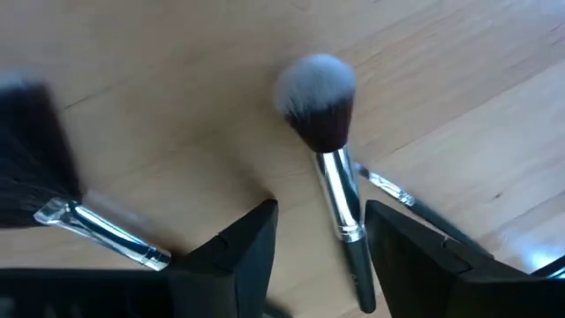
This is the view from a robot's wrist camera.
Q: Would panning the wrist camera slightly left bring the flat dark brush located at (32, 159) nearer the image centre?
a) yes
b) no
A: a)
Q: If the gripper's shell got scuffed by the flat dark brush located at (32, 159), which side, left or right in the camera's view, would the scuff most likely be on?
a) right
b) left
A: b)
